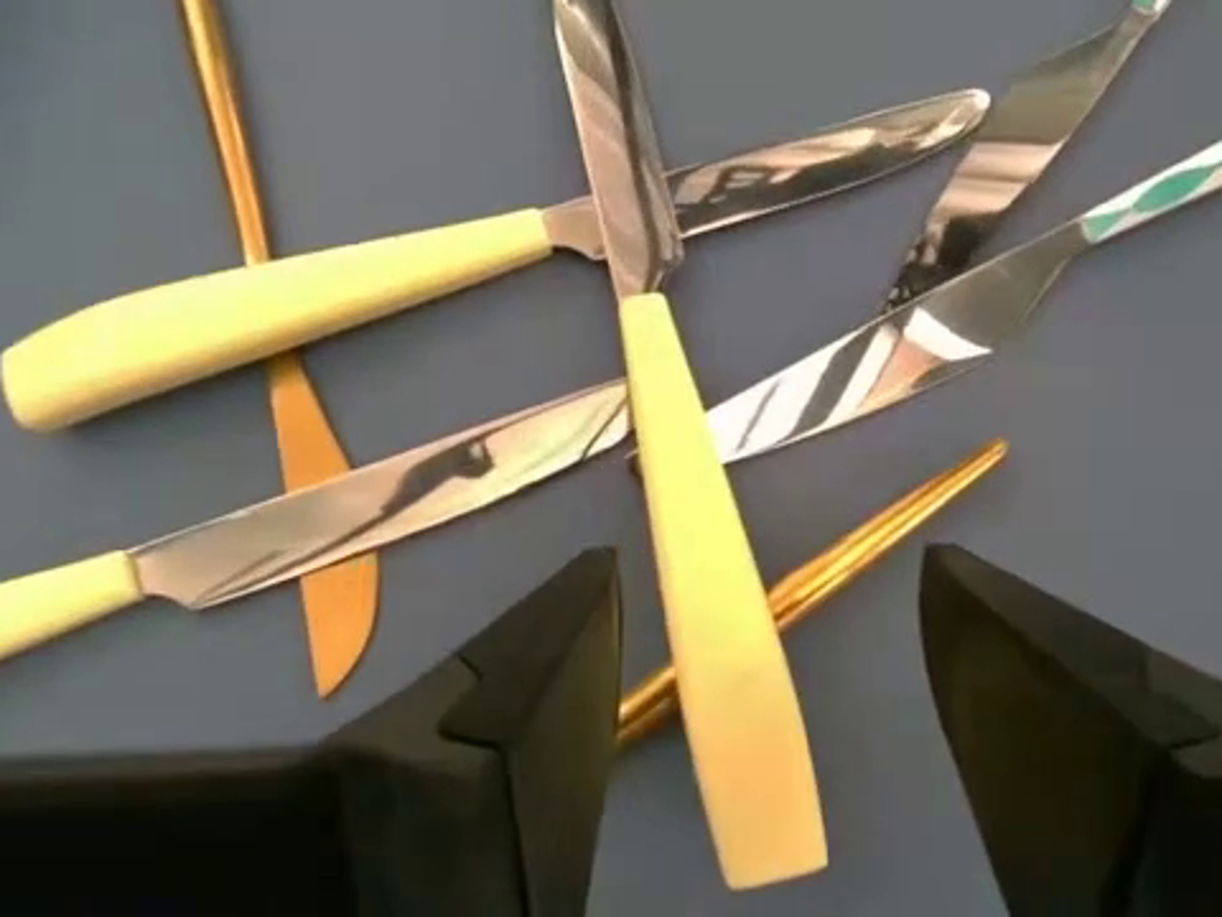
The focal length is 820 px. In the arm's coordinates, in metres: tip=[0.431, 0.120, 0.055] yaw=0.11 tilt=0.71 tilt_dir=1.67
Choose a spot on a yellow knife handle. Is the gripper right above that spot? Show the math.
Yellow knife handle: at (739, 696)
Spot straight below the gripper: (739, 636)
Error right in the image ≈ -0.001 m
Error up in the image ≈ -0.010 m
Image right, in the arm's axes = (cos(yaw), sin(yaw)) = (cos(0.11), sin(0.11)) = (0.994, 0.110)
Image up, in the arm's axes = (-sin(yaw), cos(yaw)) = (-0.110, 0.994)
Move = error right × image right + error up × image up = -0.001 × (0.994, 0.110) + (-0.010) × (-0.110, 0.994) = (0.000, -0.010) m
Goal = tip + move = (0.431, 0.120) + (0.000, -0.010) = (0.431, 0.110) m
Length of the move = √(0.000² + (-0.010)²) = 0.010 m
Lined up (within 0.02 m)? 0.010 < 0.02, so yes
